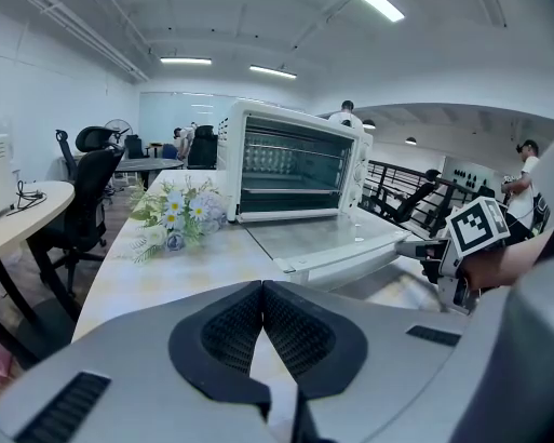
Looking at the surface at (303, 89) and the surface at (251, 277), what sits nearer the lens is the surface at (251, 277).
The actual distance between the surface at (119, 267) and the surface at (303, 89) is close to 607.0 cm.
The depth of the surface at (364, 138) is 40.1 cm.
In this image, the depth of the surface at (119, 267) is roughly 20.7 cm.
